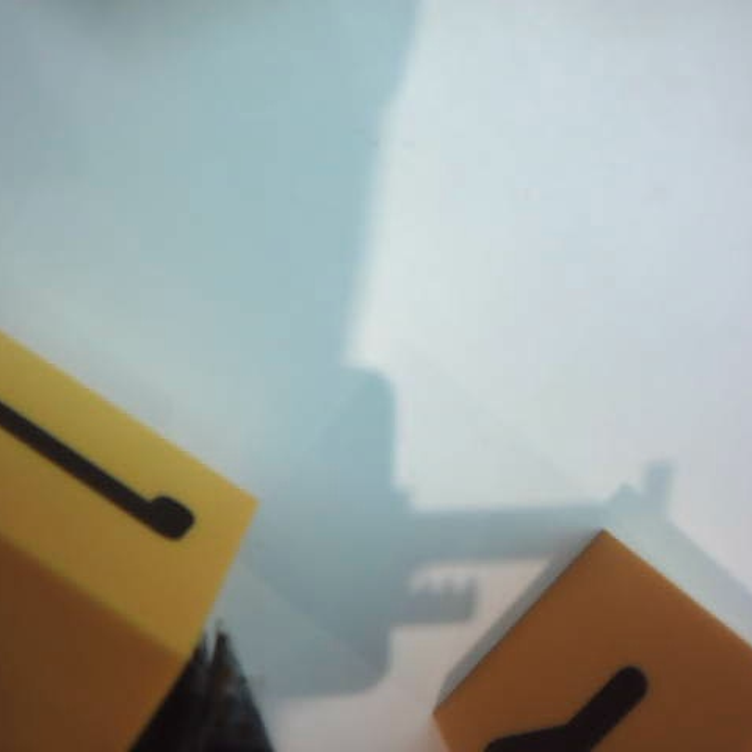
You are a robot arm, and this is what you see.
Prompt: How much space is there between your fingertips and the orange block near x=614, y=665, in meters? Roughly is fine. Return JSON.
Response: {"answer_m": 0.07}

